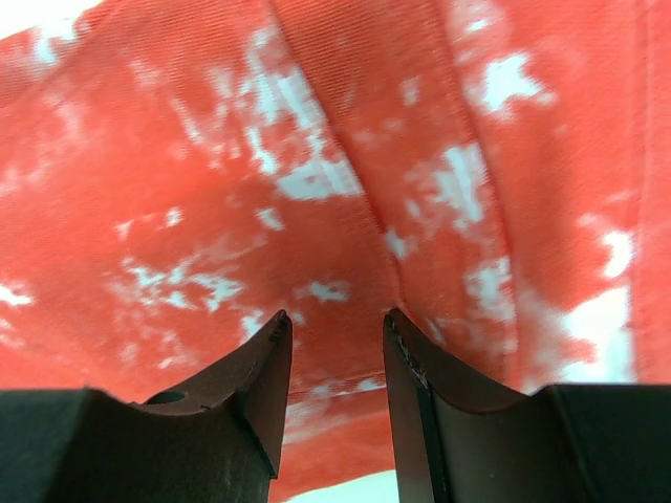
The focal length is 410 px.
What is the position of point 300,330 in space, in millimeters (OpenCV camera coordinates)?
(-15, 26, 145)

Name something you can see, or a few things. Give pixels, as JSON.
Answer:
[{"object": "flat speckled cloth", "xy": [315, 157]}]

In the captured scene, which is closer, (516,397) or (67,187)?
(516,397)

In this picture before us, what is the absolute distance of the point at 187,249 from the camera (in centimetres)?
13.6

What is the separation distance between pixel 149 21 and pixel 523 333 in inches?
5.91

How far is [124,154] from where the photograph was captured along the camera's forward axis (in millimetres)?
123

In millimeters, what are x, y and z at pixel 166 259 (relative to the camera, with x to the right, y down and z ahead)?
(-60, 1, 137)

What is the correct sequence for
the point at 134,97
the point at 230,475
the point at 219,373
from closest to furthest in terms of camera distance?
the point at 230,475
the point at 219,373
the point at 134,97

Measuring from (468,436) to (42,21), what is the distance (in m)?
0.139

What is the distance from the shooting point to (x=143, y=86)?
0.377ft

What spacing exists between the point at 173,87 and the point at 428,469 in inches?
4.50

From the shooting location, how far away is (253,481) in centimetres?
7.9

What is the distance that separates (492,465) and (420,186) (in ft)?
0.286

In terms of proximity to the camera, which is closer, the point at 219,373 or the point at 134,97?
the point at 219,373

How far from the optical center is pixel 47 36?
109 millimetres

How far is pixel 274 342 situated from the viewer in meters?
0.109

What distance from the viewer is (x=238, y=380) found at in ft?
0.269

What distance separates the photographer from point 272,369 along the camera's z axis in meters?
0.100
